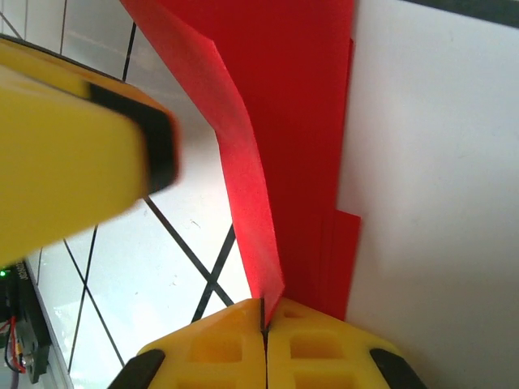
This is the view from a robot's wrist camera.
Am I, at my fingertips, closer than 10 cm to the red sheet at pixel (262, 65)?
Yes.
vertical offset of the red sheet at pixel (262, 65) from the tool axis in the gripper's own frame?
Up by 6.7 cm.
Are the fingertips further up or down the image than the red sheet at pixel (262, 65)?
Down.
